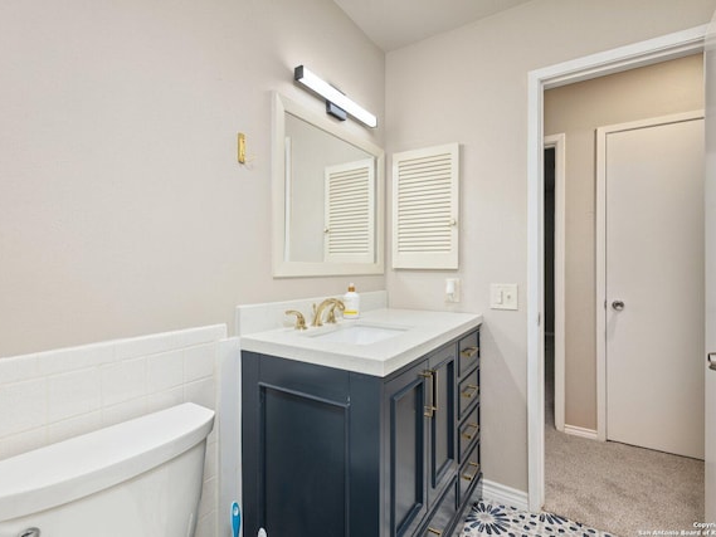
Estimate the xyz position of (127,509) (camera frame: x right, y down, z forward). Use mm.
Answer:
(-495, 519, 784)

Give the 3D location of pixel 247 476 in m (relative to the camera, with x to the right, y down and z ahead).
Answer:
(-0.39, 0.72, 1.28)

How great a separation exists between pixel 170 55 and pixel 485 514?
2.26 m

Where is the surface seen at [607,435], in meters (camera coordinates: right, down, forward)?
(1.61, 1.09, 2.49)

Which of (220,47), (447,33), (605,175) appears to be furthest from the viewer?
(605,175)

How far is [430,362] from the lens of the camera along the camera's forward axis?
133 cm

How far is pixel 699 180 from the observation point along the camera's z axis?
223 centimetres

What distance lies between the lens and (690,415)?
227 centimetres

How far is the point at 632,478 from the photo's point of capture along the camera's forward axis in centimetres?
207

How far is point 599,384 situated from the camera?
2.50 meters

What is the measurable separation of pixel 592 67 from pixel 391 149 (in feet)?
3.29

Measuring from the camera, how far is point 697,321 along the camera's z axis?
2233 mm

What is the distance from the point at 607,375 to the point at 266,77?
8.66 feet

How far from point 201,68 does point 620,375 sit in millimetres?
2836

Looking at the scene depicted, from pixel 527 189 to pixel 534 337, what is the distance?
709mm

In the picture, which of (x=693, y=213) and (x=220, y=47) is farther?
(x=693, y=213)

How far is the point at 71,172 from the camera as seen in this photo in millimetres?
896

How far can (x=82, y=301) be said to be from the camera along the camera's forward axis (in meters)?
0.92

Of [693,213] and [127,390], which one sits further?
[693,213]

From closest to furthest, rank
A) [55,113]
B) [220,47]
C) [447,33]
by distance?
[55,113] → [220,47] → [447,33]

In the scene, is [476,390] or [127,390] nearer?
[127,390]

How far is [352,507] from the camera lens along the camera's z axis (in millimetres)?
1047

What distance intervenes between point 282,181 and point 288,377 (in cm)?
78
